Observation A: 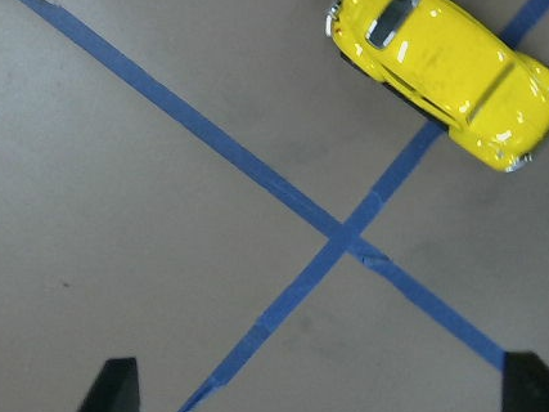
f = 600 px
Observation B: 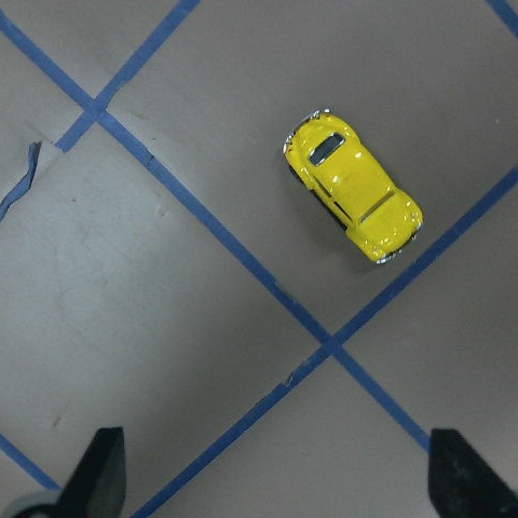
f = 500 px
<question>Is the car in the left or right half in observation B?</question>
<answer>right</answer>
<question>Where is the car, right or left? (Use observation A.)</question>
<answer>right</answer>
